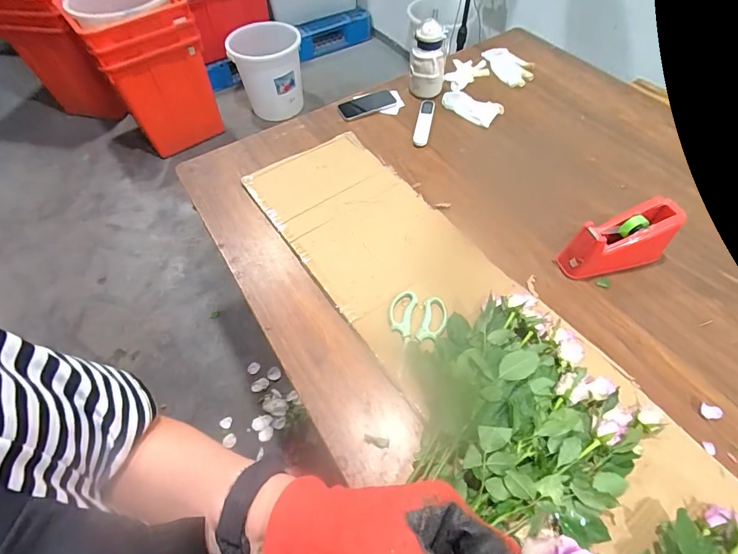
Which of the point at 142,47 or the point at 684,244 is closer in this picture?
the point at 684,244

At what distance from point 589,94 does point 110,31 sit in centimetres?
203.8

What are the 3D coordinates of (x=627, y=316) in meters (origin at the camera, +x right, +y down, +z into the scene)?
(0.483, 0.074, 0.736)

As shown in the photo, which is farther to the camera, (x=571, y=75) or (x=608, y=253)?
(x=571, y=75)

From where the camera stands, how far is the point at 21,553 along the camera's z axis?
16.7cm

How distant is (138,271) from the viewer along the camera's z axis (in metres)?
1.733

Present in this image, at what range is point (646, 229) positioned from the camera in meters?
0.762

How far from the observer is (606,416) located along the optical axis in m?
0.585

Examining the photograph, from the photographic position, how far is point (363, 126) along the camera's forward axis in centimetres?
110.4

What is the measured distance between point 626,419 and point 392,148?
2.532ft

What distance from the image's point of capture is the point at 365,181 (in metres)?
0.932

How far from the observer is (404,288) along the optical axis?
750 millimetres

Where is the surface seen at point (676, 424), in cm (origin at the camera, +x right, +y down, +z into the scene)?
(47.0, 22.6, 60.3)

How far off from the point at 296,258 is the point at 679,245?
32.30 inches

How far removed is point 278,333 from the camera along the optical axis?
70.5cm

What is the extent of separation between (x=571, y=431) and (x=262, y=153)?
2.948 feet

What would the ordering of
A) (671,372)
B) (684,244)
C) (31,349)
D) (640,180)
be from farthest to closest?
(640,180)
(684,244)
(671,372)
(31,349)

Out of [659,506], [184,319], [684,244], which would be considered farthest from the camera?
[184,319]

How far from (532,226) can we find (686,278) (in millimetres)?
313

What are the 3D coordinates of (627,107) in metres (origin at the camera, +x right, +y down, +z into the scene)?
(0.808, -0.531, 1.232)

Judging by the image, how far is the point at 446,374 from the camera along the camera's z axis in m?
0.625

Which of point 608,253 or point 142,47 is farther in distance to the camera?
point 142,47

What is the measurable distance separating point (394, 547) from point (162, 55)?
102.66 inches
